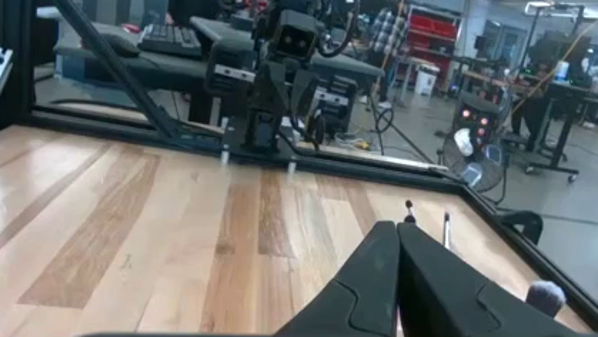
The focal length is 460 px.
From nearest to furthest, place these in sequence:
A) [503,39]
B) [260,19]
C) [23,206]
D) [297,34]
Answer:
[23,206] < [297,34] < [260,19] < [503,39]

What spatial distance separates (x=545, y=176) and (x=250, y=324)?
4.651 m

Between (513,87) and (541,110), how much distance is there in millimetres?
362

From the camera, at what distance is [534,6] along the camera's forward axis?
178.74 inches

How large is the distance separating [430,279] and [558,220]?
373.6cm

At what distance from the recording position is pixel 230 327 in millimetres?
383

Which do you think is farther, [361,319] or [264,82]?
[264,82]

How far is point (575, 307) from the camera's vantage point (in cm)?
49.5

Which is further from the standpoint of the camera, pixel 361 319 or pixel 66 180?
pixel 66 180

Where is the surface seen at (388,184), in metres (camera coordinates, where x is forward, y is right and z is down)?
(0.790, 0.156, 0.028)

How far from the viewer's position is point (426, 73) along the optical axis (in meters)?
4.572

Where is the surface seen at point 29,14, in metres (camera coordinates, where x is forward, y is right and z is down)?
(0.676, -0.369, -0.212)

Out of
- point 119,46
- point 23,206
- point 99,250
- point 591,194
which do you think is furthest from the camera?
point 591,194

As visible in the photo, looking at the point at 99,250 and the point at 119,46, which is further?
the point at 119,46

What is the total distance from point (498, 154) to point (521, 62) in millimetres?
1594

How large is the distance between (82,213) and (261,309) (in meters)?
0.232

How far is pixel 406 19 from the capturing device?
4410 millimetres

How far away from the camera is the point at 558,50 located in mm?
4415

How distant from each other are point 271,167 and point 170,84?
0.480 m

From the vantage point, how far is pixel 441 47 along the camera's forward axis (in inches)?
177.59

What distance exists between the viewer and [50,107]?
0.775 meters

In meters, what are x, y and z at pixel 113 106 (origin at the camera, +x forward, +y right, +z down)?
(0.872, -0.330, -0.112)

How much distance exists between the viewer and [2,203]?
1.659 ft
